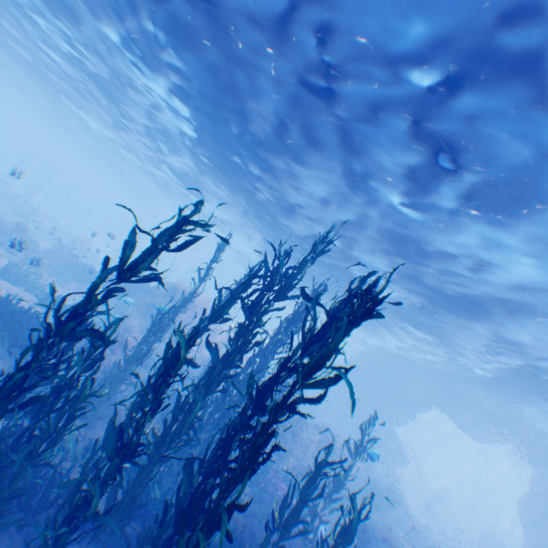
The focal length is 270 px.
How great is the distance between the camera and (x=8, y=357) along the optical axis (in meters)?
8.76

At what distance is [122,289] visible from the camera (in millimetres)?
4859

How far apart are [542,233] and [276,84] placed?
901 centimetres

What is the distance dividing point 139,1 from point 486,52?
11.0 metres

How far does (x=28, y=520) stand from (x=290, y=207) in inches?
591

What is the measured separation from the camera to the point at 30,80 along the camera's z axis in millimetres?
28312

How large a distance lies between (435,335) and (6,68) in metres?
50.4

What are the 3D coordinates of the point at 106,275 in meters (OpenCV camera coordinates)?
(-2.72, 0.02, 4.46)

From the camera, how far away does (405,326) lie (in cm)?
2183

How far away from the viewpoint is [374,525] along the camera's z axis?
52.4 feet

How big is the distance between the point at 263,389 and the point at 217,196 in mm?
20352

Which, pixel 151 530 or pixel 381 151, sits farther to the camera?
pixel 381 151

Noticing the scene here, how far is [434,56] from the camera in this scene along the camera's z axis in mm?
5676

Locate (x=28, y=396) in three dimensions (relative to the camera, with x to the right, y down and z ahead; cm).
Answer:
(-730, 366, 816)

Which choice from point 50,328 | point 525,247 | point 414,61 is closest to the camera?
point 50,328

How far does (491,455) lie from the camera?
206 feet

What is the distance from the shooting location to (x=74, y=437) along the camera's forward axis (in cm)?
731

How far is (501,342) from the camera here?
47.3ft

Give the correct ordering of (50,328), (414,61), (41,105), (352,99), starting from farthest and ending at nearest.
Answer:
1. (41,105)
2. (352,99)
3. (414,61)
4. (50,328)

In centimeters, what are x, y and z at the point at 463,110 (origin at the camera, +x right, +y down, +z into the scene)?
(430, -370, 621)

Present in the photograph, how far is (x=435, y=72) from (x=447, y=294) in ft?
35.1

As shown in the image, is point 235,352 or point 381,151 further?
point 381,151

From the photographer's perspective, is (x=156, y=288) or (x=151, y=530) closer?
(x=151, y=530)
